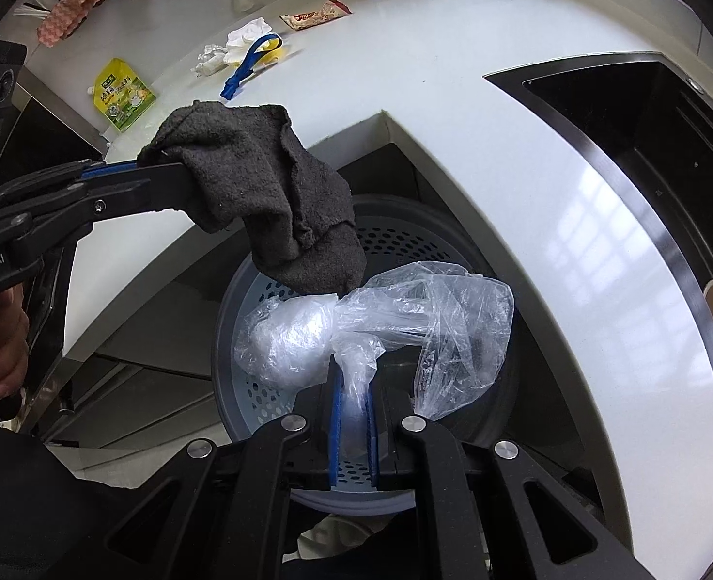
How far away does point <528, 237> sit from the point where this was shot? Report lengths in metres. I'd say 0.135 metres.
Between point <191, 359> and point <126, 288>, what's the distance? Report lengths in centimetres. About 25.5 centimetres apart.
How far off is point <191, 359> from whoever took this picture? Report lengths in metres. Looks like 0.448 metres.
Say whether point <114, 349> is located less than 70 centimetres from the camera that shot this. Yes.
